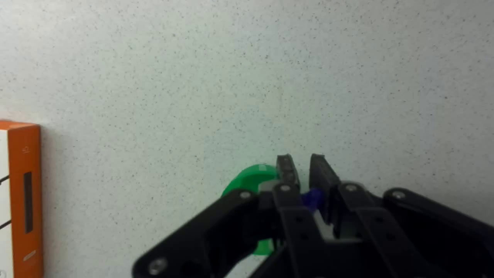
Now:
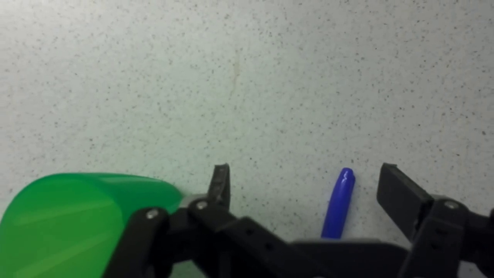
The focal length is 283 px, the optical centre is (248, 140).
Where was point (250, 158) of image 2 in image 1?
[300, 145]
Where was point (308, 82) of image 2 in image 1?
[328, 89]
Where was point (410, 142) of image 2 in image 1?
[400, 113]
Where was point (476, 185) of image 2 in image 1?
[445, 131]
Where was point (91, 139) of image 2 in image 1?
[195, 155]
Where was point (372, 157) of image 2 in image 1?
[378, 128]
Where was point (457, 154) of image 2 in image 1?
[431, 114]
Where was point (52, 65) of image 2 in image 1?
[157, 113]
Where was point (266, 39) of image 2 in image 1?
[296, 66]
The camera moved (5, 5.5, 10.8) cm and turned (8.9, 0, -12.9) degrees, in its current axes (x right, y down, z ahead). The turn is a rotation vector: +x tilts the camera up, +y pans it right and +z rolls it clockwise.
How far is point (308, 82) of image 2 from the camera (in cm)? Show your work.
Match in image 1: (328, 89)
Lens distortion: small
Without the rotation = (328, 89) rotated by (-8.9, 0, 12.9) degrees = (332, 152)
Shift in y = 152 − 82 = 70 px
Pixels from centre = 152 − 140 = 12 px
Depth = (focal length × move down − pixels from centre × move ahead) ÷ shift = (283 × 5.5 − 12 × 10.8) ÷ 70 = (1556.5 − 129.6) ÷ 70 = 1426.9 ÷ 70 = 20.4 cm
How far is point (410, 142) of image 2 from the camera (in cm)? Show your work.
Match in image 1: (400, 113)
Lens distortion: small
Without the rotation = (400, 113) rotated by (-8.9, 0, 12.9) degrees = (398, 192)
Shift in y = 192 − 142 = 50 px
Pixels from centre = 192 − 140 = 52 px
Depth = (focal length × move down − pixels from centre × move ahead) ÷ shift = (283 × 5.5 − 52 × 10.8) ÷ 50 = (1556.5 − 561.6) ÷ 50 = 994.9 ÷ 50 = 19.9 cm
